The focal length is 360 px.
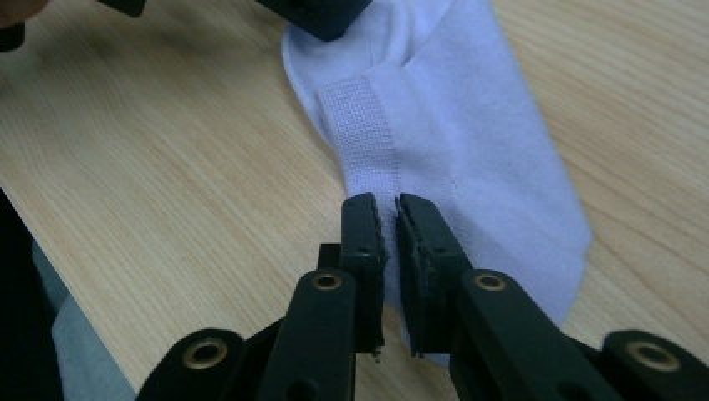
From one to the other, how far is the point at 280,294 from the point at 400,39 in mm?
91

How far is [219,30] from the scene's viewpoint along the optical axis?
0.513 ft

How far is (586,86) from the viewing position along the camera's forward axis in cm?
13.0

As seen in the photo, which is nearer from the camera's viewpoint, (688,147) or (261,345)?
(261,345)

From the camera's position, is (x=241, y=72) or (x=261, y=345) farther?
(x=241, y=72)

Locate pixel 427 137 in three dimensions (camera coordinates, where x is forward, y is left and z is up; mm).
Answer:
(97, -19, 17)

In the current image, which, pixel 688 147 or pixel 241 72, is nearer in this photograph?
pixel 688 147

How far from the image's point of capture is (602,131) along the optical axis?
4.82 inches

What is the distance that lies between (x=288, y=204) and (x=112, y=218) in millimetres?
63

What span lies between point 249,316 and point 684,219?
13.5 cm

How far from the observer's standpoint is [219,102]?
0.141 metres

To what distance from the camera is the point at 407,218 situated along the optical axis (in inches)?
3.40

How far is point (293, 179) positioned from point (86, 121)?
0.300ft

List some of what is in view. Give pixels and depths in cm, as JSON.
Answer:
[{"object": "sock", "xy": [467, 157], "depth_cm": 9.7}]

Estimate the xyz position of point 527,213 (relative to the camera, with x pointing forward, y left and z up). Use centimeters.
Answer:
(8.9, -4.3, -0.3)

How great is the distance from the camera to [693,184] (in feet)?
0.371

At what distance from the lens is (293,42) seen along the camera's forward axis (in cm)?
13.5

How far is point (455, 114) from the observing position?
0.101 m
